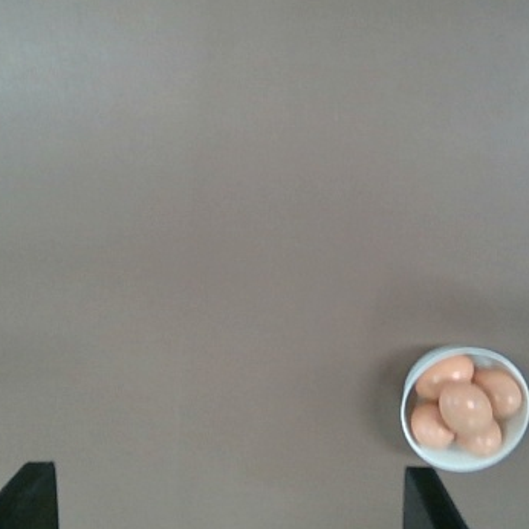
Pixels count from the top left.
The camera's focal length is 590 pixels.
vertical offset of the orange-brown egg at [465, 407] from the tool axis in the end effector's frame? down 4.3 inches
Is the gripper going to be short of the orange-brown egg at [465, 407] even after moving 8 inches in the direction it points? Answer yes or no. yes
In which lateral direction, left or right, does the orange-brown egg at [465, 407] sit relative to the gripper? right
